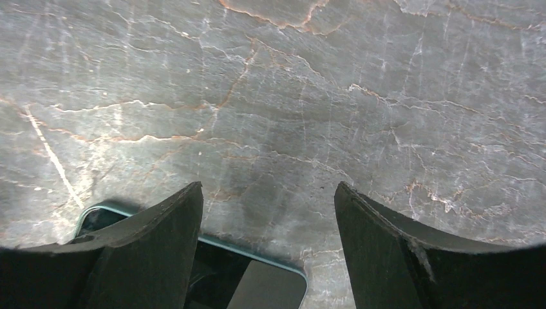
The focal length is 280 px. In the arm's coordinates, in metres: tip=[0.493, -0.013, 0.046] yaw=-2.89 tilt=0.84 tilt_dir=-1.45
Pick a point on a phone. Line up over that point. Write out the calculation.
Phone: pixel (239, 280)
Going straight down, the gripper lands at: (262, 178)
Gap right in the image ≈ -0.015 m
Gap up in the image ≈ -0.064 m
Image right, in the arm's axes = (cos(yaw), sin(yaw)) = (cos(-2.89), sin(-2.89)) = (-0.969, -0.249)
Image up, in the arm's axes = (-sin(yaw), cos(yaw)) = (0.249, -0.969)
Move = gap right × image right + gap up × image up = -0.015 × (-0.969, -0.249) + (-0.064) × (0.249, -0.969) = (-0.001, 0.066) m
Target = tip + move = (0.493, -0.013) + (-0.001, 0.066) = (0.492, 0.053) m
Distance to move = √((-0.001)² + 0.066²) = 0.066 m
Lined up before moving (within 0.02 m)? 0.066 ≥ 0.02, so no
